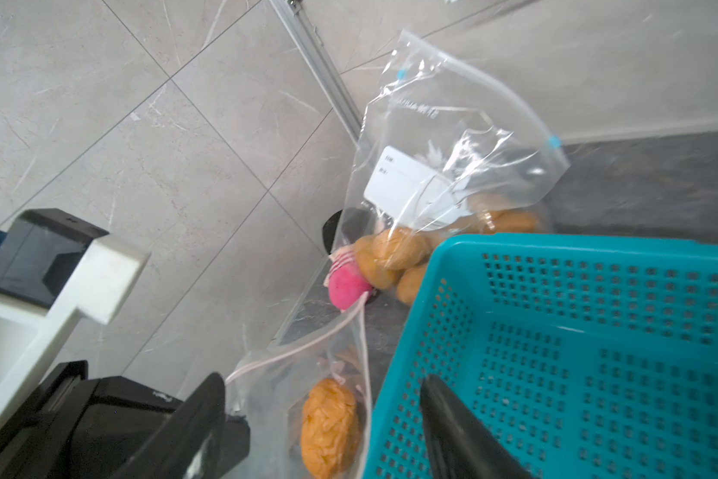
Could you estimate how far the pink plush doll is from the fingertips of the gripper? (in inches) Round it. About 15 in.
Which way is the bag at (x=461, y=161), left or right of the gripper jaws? Right.
